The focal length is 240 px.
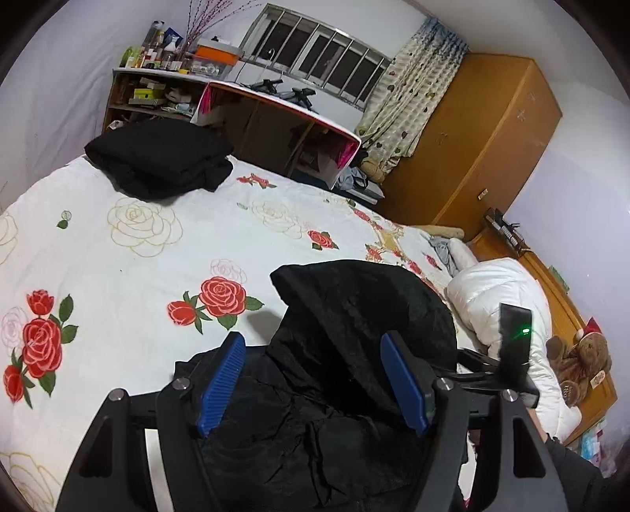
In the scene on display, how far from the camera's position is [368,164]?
150.3cm

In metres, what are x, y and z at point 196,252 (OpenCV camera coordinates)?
(-0.229, -0.035, 0.446)

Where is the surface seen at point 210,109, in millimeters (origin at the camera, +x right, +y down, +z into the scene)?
(-489, -785, 916)

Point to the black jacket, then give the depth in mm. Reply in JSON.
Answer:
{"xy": [354, 355], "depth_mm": 278}

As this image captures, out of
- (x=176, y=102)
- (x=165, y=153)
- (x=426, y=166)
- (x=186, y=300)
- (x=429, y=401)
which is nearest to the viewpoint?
(x=429, y=401)

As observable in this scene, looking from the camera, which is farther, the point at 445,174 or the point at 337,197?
the point at 445,174

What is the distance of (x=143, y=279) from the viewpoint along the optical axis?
33.6cm

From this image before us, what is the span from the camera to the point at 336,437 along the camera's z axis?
237 mm

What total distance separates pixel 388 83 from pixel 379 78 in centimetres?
11.9

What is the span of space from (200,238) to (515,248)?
1.535 meters

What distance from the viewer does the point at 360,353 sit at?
0.279 meters

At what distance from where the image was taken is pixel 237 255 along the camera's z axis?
501mm

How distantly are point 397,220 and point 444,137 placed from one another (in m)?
0.704

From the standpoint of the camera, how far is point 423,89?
126.2 centimetres

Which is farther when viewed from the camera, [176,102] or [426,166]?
[426,166]

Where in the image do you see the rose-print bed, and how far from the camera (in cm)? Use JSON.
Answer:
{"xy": [118, 256], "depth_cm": 32.8}

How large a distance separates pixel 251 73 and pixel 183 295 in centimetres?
166.5

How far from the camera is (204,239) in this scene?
0.486 metres

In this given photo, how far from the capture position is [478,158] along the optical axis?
1016mm
